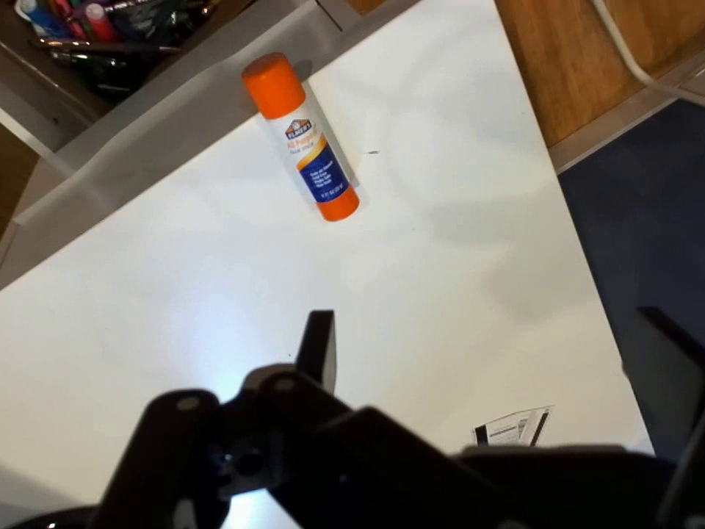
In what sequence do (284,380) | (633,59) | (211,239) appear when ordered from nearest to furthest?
(284,380)
(211,239)
(633,59)

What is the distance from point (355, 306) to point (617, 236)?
0.870m

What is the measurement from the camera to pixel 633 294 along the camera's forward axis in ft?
3.283

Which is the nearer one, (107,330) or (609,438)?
(107,330)

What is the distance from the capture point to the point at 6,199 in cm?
109.4

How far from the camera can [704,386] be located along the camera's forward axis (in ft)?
0.387

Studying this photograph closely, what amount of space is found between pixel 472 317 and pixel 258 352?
18.6cm

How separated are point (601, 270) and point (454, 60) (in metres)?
0.871

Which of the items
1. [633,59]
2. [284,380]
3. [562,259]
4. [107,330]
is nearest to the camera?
[284,380]

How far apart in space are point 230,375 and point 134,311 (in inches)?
3.87

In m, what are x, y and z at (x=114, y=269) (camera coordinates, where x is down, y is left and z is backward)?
(0.003, 0.158, -0.366)

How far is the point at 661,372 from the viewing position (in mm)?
136

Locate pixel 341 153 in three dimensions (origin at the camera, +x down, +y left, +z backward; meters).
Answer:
(-0.072, 0.007, -0.350)

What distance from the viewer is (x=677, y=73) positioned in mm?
1245

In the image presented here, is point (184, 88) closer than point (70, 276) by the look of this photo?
No

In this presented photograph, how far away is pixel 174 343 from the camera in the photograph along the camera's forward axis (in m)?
0.414

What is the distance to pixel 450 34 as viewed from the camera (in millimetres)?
321

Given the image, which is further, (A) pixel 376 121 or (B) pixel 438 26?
(A) pixel 376 121

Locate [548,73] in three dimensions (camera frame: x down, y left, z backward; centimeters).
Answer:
(-44.1, -45.3, -122.9)

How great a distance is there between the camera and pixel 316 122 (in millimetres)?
316

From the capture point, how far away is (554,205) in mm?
413

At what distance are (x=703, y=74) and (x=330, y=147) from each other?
4.057 feet

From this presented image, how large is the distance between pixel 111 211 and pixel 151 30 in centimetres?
32.7
